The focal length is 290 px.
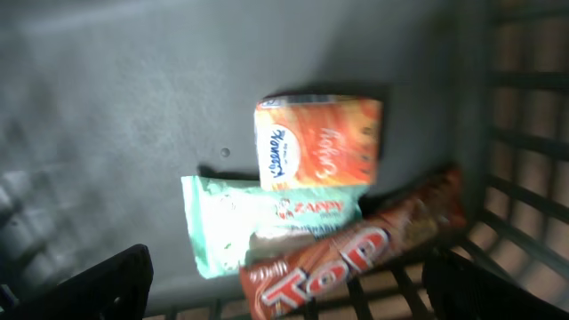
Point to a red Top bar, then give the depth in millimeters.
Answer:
[356,259], 188 millimeters

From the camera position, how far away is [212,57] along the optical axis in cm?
18.5

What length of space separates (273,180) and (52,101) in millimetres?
156

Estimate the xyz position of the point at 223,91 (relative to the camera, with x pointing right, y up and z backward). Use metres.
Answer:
(-0.042, 0.046, -0.192)

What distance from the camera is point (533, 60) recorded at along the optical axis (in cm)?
16.0

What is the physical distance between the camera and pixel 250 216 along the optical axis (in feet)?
0.638

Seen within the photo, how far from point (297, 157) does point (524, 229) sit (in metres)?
0.155

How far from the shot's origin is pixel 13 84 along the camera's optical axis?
0.600ft

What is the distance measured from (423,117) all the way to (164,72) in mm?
180

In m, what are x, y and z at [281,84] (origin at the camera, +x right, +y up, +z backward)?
(-0.004, 0.051, -0.193)

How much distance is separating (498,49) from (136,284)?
0.750 feet

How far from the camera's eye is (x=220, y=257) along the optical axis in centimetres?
20.0

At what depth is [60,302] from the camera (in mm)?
62

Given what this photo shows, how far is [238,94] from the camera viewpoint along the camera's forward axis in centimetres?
19.3

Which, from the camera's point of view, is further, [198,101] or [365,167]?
[198,101]

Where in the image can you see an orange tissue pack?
(319, 143)

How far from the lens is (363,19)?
0.184 m

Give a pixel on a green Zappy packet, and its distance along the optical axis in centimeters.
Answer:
(268, 223), 19.4 centimeters

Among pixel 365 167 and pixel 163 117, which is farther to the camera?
pixel 163 117

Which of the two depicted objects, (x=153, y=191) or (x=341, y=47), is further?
(x=153, y=191)
